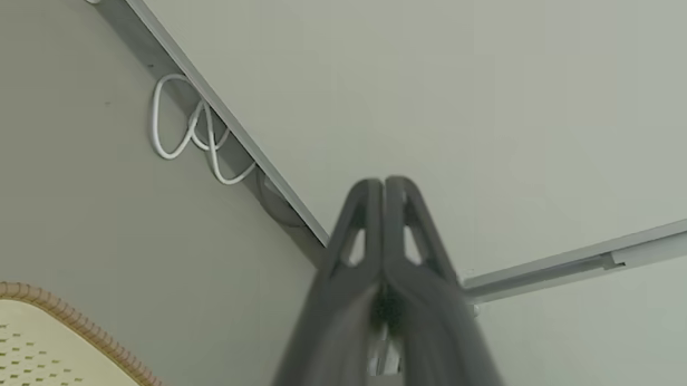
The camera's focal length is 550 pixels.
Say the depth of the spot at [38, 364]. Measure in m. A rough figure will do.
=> 0.46 meters
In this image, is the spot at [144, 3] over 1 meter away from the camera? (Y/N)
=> N
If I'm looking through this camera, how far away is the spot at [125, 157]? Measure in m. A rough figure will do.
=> 0.73 meters
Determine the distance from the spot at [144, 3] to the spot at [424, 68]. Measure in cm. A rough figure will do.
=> 38 centimeters
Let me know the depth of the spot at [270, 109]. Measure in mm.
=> 796 millimeters
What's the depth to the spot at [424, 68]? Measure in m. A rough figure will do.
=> 0.71 meters
